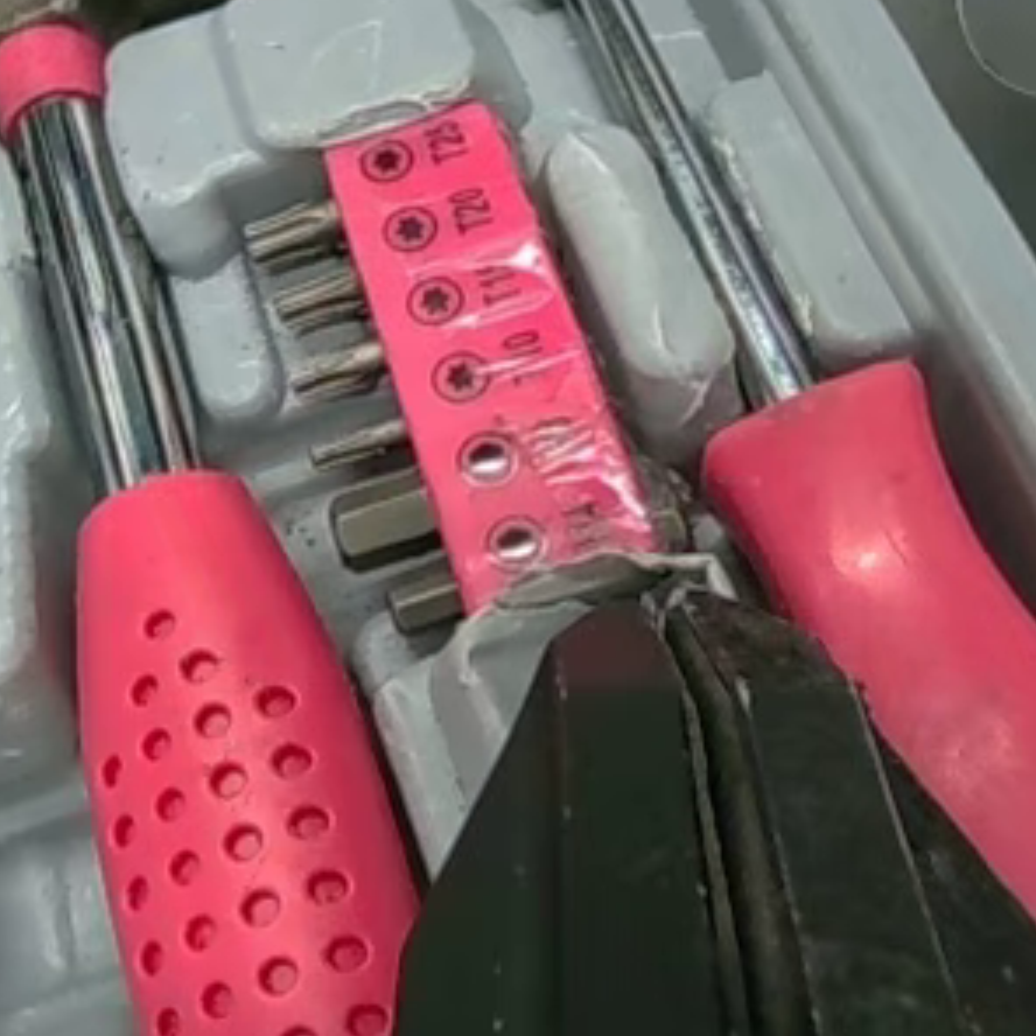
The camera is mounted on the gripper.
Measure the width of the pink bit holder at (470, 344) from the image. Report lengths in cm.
1.4 cm.
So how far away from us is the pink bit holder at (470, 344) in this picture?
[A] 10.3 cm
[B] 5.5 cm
A
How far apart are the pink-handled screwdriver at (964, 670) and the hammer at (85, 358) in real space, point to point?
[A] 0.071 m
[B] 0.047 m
A
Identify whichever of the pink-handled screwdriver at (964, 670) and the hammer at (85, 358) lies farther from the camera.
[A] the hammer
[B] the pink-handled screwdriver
A
